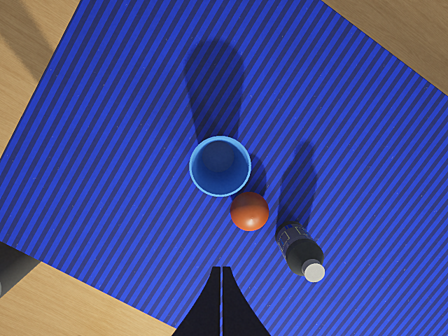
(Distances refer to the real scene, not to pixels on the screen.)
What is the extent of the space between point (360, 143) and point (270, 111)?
174 millimetres

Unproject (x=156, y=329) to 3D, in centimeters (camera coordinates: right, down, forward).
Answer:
(-37.1, 88.7, 157.1)

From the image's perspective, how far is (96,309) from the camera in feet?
5.018

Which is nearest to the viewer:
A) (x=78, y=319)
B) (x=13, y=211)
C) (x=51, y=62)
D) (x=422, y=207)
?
(x=51, y=62)

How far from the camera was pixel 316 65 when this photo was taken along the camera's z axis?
1.582 feet

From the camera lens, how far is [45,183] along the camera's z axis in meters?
0.498

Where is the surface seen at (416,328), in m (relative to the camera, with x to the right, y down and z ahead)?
(0.401, 0.335, 0.596)

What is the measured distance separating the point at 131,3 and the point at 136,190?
0.998 ft

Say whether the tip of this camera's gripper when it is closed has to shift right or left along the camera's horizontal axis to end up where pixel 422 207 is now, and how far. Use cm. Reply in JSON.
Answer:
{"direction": "right", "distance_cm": 38.0}

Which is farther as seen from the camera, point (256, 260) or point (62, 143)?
point (256, 260)

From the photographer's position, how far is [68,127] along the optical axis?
48.1 cm

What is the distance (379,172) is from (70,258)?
590 mm

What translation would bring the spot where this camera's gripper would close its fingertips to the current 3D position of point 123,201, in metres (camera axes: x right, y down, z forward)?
(-0.180, 0.012, 0.391)

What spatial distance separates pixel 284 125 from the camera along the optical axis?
49.9 cm

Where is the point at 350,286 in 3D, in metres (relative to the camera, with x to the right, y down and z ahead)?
(0.251, 0.235, 0.568)

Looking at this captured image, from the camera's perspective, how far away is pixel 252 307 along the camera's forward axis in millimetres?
566

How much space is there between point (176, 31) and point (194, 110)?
0.420 feet

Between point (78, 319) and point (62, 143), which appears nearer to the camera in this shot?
point (62, 143)

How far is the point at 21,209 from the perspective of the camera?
0.504m

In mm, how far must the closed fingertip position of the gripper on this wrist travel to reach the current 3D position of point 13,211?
535

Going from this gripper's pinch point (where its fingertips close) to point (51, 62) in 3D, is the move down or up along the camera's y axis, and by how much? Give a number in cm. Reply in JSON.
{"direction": "up", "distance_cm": 21.7}

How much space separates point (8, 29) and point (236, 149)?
1.366 meters

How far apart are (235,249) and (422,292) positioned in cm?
39.7

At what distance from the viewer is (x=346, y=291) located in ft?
1.871

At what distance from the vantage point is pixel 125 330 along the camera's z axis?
5.127 ft

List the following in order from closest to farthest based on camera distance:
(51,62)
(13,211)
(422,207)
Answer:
(51,62)
(13,211)
(422,207)
